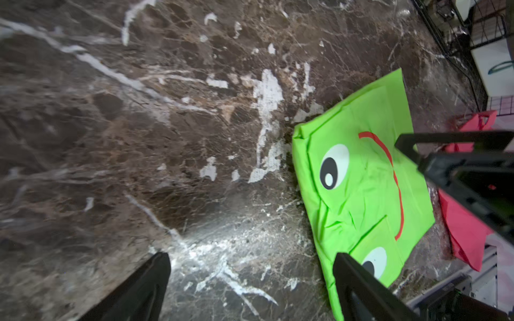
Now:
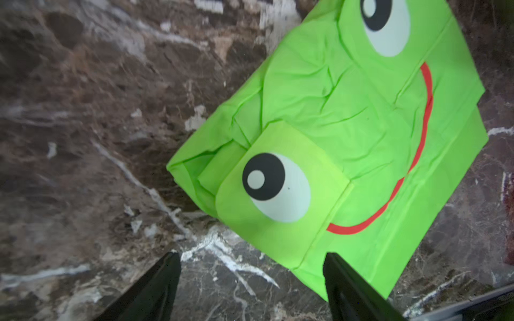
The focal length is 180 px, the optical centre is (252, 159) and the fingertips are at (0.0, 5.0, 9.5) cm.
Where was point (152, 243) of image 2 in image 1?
[172, 278]
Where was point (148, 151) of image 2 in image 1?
[171, 197]
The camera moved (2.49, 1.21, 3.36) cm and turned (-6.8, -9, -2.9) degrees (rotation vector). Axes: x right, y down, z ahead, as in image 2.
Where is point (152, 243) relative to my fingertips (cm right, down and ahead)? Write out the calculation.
Match in image 1: (172, 278)
Lens distortion: small
Without the rotation = (172, 278) rotated by (6.8, 9, 2.9) degrees = (203, 241)
Disparity in x = 203 - 152 = 51 px
Pixels from centre = 203 - 252 = -49 px
Depth = (focal length * move right - pixels from centre * move ahead) / disparity = (180 * 2.49 - (-49) * 3.36) / 51 = (448.2 - (-164.64)) / 51 = 612.84 / 51 = 12.0 cm
Right of the camera: about -6.6 cm
Down from the camera: about 5.2 cm
From the fingertips = (right, down, depth) - fingertips = (-6.6, 5.2, 12.0) - (0.0, 5.0, 9.5) = (-6.6, 0.2, 2.5) cm
Between the fingers? no
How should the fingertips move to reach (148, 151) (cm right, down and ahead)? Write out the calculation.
Match in image 1: (171, 197)
Lens distortion: small
Without the rotation = (171, 197) rotated by (6.8, 9, 2.9) degrees = (203, 170)
Disparity in x = 203 - 148 = 55 px
Pixels from centre = 203 - 252 = -49 px
Depth = (focal length * move right - pixels from centre * move ahead) / disparity = (180 * 2.49 - (-49) * 3.36) / 55 = (448.2 - (-164.64)) / 55 = 612.84 / 55 = 11.1 cm
Right of the camera = (x - centre x) * depth / focal length = (148 - 252) * 11.1 / 180 = -6.4 cm
Down from the camera = (y - centre y) * depth / focal length = (151 - 159) * 11.1 / 180 = -0.5 cm
From the fingertips = (right, down, depth) - fingertips = (-6.4, -0.5, 11.1) - (0.0, 5.0, 9.5) = (-6.4, -5.5, 1.6) cm
Between the fingers? no
